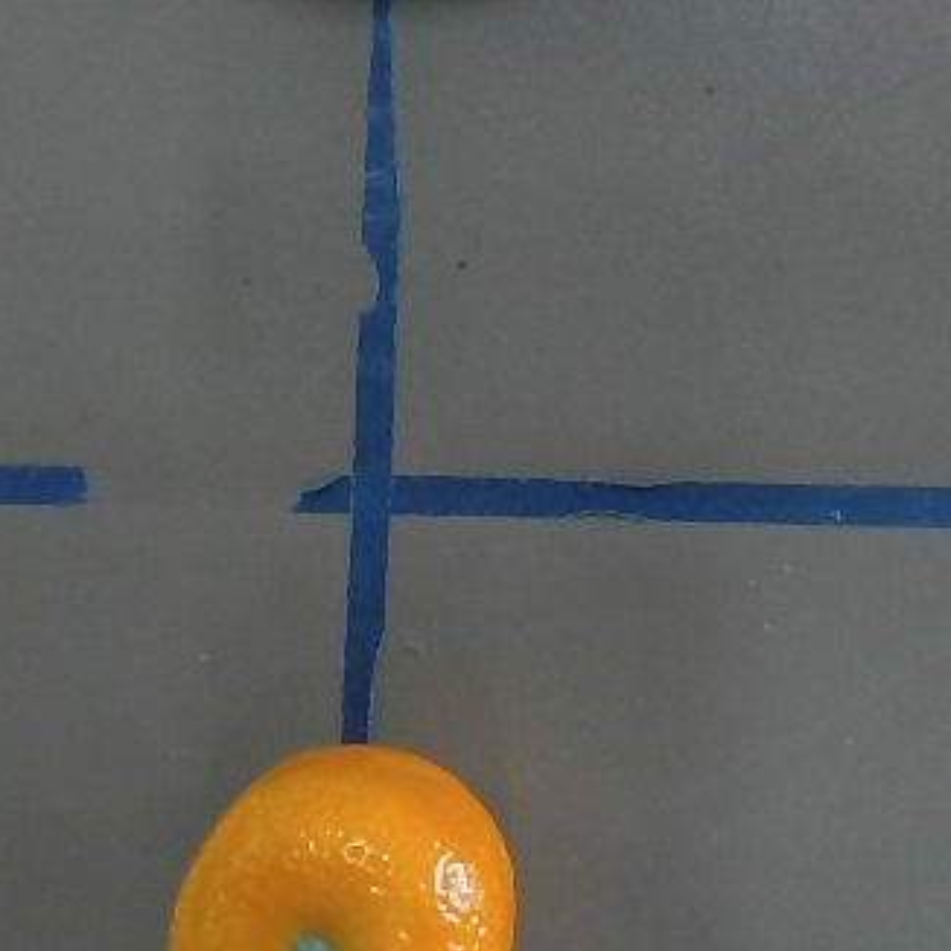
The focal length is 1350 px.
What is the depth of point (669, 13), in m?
0.336
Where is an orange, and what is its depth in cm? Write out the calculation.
Pixel: (339, 934)
Edge pixels: (173, 918), (511, 918)
Span in the image = 511 - 173 = 338 px
Physical span ≈ 7.0 cm
Distance from the camera = focal length * physical span / span in the image = 1350 * 7.0 / 338 = 28.0 cm
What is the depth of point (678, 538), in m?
0.327
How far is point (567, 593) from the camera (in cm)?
32.8
